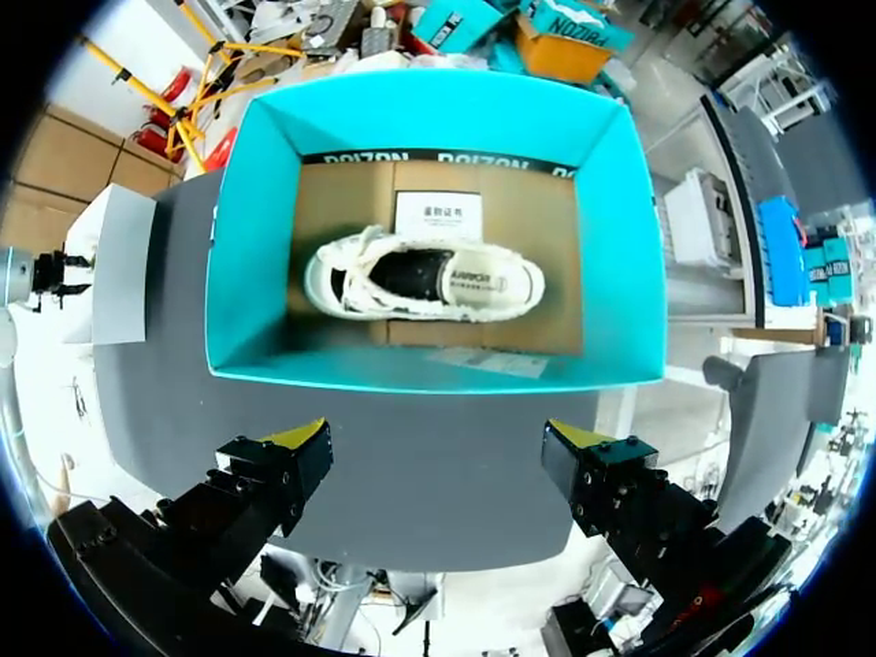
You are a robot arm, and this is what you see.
The true width of the fleecy tongue seen at x=475, y=279 is 57 mm.
Depth comparison of the shoe and the shoebox seen at x=318, y=171: the farther is the shoebox.
Physically, the fleecy tongue seen at x=475, y=279 is about 96 mm in length.
